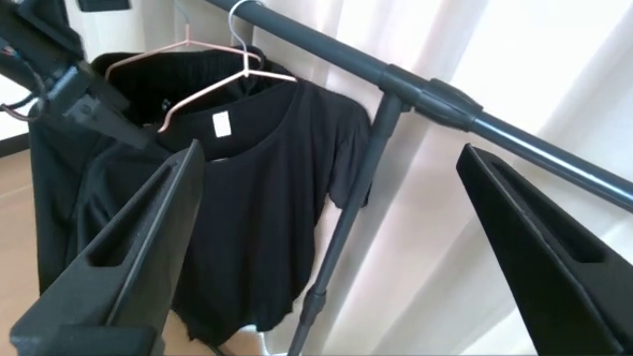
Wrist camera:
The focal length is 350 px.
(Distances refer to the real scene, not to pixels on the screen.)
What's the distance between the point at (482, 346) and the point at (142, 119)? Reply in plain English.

70.5 centimetres or so.

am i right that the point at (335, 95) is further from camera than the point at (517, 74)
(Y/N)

Y.

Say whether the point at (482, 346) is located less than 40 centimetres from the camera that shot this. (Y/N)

N.

